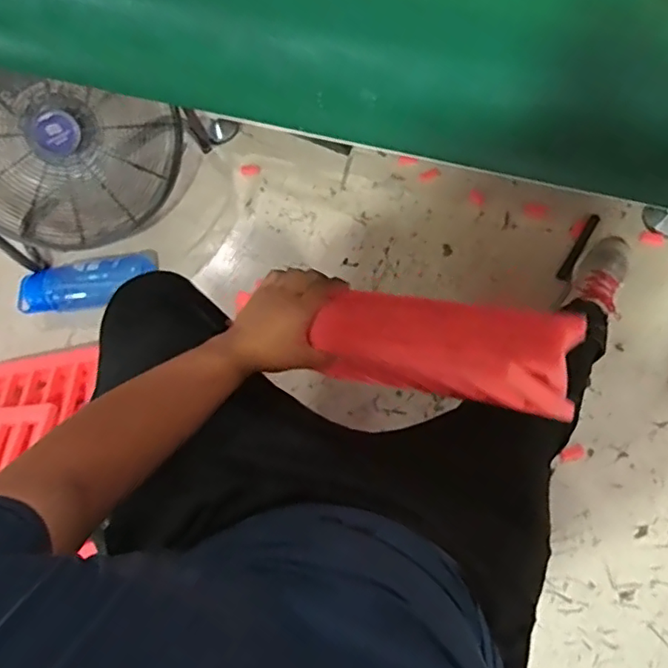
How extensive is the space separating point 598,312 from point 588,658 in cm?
66.1

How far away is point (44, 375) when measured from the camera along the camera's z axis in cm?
122.3

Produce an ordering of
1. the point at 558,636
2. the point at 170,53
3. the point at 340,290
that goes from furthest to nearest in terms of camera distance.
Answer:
1. the point at 558,636
2. the point at 340,290
3. the point at 170,53

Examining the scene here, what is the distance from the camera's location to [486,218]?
132.1cm

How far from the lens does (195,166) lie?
1400 mm

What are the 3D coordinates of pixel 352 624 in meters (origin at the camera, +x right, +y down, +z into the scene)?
(0.011, 0.177, 0.352)

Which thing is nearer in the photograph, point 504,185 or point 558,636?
point 558,636

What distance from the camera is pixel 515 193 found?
4.345 feet

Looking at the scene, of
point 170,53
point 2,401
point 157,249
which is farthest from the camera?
point 157,249

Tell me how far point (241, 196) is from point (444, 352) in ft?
2.88

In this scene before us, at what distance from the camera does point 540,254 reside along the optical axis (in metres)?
1.29

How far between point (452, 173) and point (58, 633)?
1273mm

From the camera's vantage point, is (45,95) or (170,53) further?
(45,95)

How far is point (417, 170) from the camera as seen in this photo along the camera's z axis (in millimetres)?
1370

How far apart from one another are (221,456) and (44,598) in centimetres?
31.9

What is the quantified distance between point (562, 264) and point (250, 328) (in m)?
0.90

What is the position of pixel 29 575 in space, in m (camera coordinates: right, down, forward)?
(-0.151, 0.120, 0.287)

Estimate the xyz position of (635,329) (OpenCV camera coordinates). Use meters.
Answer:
(0.650, -0.010, 1.249)

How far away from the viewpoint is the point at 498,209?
1.32 metres

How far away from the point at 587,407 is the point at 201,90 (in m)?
1.05

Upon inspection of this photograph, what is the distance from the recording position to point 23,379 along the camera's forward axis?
1.22 m

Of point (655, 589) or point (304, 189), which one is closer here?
point (655, 589)

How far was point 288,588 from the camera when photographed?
0.36m
